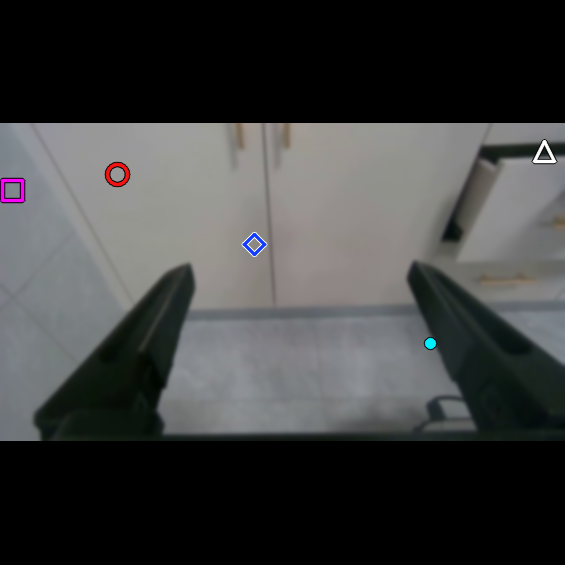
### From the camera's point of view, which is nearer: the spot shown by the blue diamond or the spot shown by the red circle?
spot shown by the red circle

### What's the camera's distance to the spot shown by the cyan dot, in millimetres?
923

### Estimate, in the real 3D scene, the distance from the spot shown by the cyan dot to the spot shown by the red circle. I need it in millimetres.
976

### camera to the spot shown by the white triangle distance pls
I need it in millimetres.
585

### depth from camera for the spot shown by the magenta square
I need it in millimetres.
492

